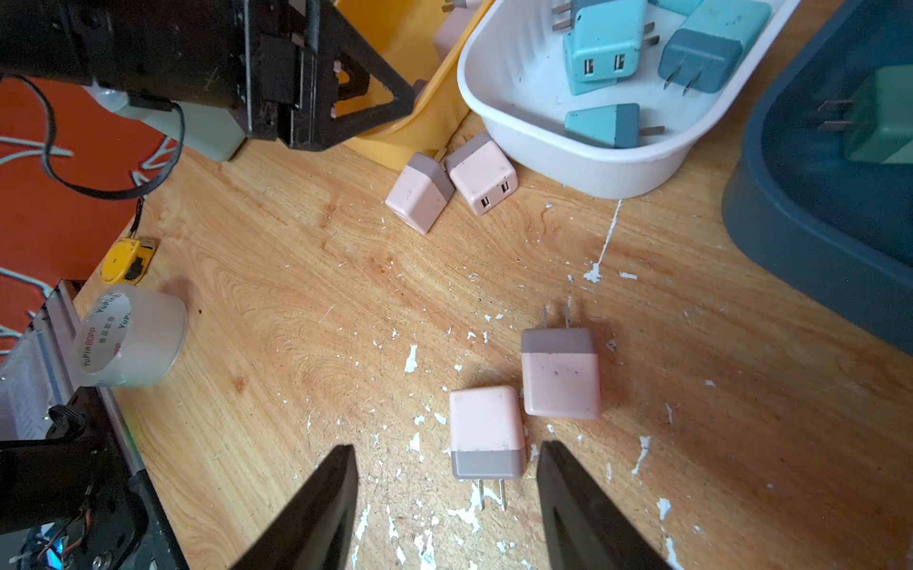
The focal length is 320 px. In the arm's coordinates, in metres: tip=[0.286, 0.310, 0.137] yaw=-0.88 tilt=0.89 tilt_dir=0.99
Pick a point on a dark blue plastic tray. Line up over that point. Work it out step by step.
Dark blue plastic tray: pixel (822, 193)
Spot straight below the gripper: (507, 437)
Error right in the picture ≈ 0.184 m
Error up in the picture ≈ 0.120 m
Picture right, in the arm's axes = (cos(yaw), sin(yaw)) = (cos(-0.88), sin(-0.88)) = (0.637, -0.771)
Picture up, in the arm's axes = (-sin(yaw), cos(yaw)) = (0.771, 0.637)
Move = error right × picture right + error up × picture up = 0.184 × (0.637, -0.771) + 0.120 × (0.771, 0.637) = (0.210, -0.065) m
Goal = tip + move = (0.286, 0.310) + (0.210, -0.065) = (0.496, 0.245) m
Distance to move = √(0.210² + (-0.065)²) = 0.220 m
Lined up already (within 0.02 m)? 0.220 ≥ 0.02, so no
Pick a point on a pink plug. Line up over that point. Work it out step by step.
Pink plug: pixel (480, 169)
Spot straight below the gripper: (507, 437)
Error right in the picture ≈ -0.008 m
Error up in the picture ≈ 0.170 m
Picture right, in the arm's axes = (cos(yaw), sin(yaw)) = (cos(-0.88), sin(-0.88)) = (0.637, -0.771)
Picture up, in the arm's axes = (-sin(yaw), cos(yaw)) = (0.771, 0.637)
Move = error right × picture right + error up × picture up = -0.008 × (0.637, -0.771) + 0.170 × (0.771, 0.637) = (0.126, 0.114) m
Goal = tip + move = (0.286, 0.310) + (0.126, 0.114) = (0.412, 0.424) m
Distance to move = √(0.126² + 0.114²) = 0.170 m
Lined up already (within 0.02 m)? 0.170 ≥ 0.02, so no
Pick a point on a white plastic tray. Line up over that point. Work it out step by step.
White plastic tray: pixel (511, 78)
Spot straight below the gripper: (507, 437)
Error right in the picture ≈ 0.021 m
Error up in the picture ≈ 0.254 m
Picture right, in the arm's axes = (cos(yaw), sin(yaw)) = (cos(-0.88), sin(-0.88)) = (0.637, -0.771)
Picture up, in the arm's axes = (-sin(yaw), cos(yaw)) = (0.771, 0.637)
Move = error right × picture right + error up × picture up = 0.021 × (0.637, -0.771) + 0.254 × (0.771, 0.637) = (0.209, 0.146) m
Goal = tip + move = (0.286, 0.310) + (0.209, 0.146) = (0.495, 0.456) m
Distance to move = √(0.209² + 0.146²) = 0.255 m
Lined up already (within 0.02 m)? 0.255 ≥ 0.02, so no
